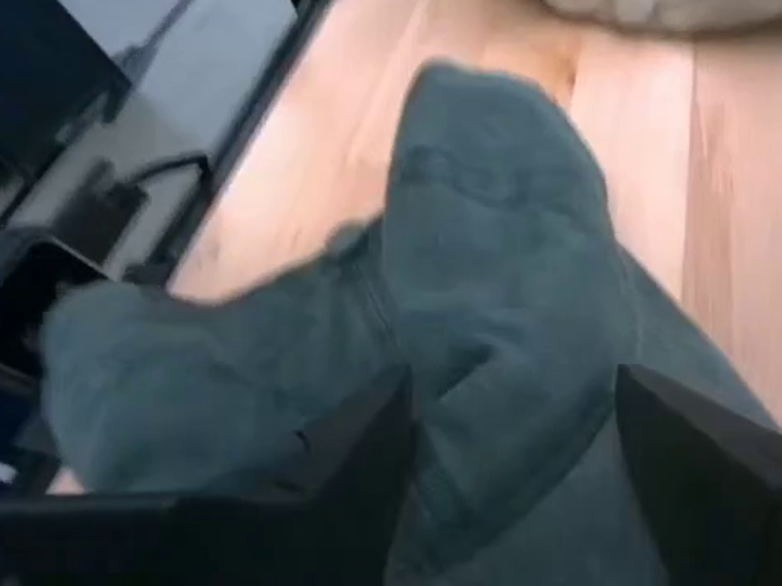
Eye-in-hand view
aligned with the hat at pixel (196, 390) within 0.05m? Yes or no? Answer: no
